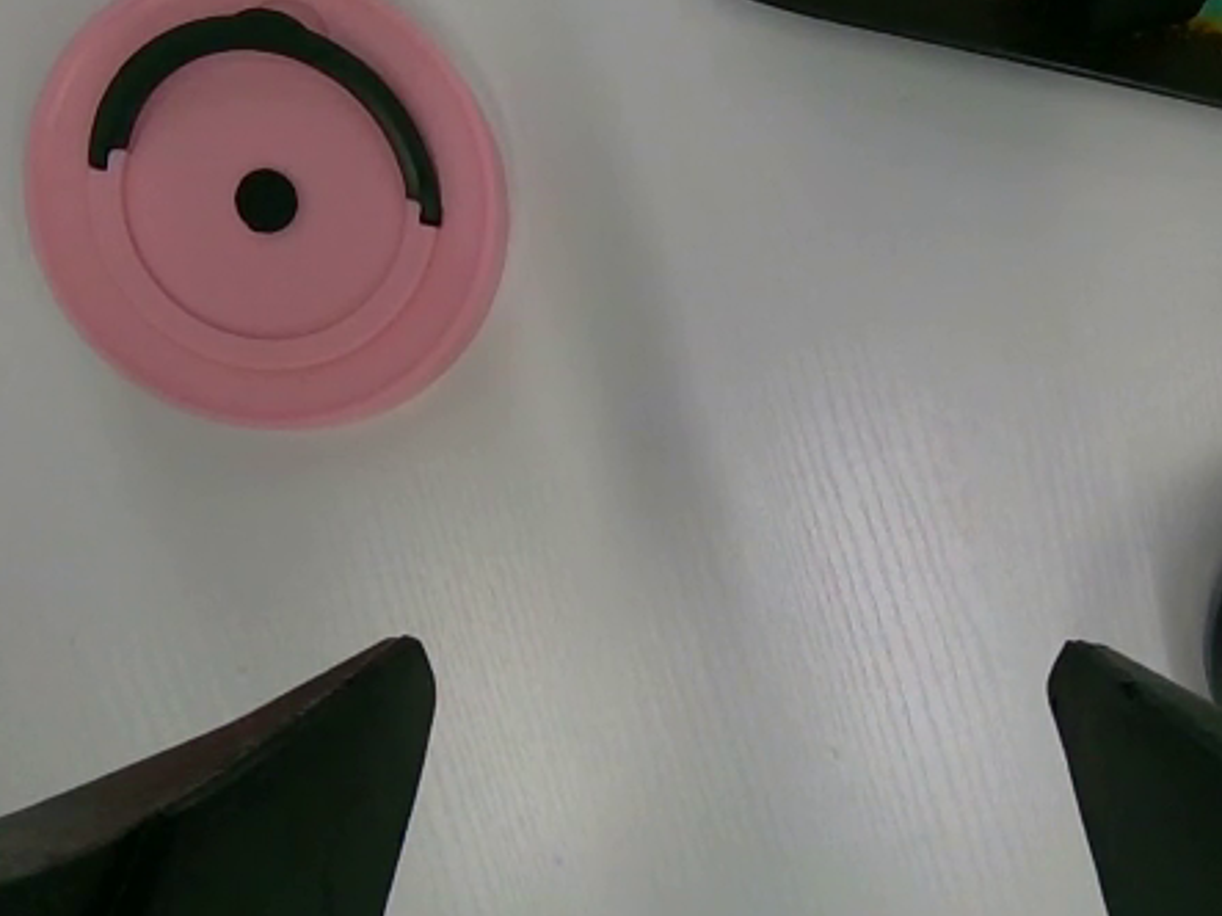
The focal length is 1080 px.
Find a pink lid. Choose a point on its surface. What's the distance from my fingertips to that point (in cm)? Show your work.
Where the fingertips would meet: pixel (749, 668), depth ~ 14.9 cm
Pink lid: pixel (271, 194), depth ~ 28.5 cm
Ahead = object depth - fingertip depth = 28.5 - 14.9 = 13.6 cm
Right of the fingertips ~ -12.9 cm
Down from the fingertips ~ -10.8 cm
Distance = sqrt(ahead**2 + right**2 + down**2) = sqrt(13.6**2 + (-12.9)**2 + (-10.8)**2) = 21.6 cm
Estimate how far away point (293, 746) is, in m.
0.104
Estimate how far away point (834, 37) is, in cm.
31.0
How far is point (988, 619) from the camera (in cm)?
33.5
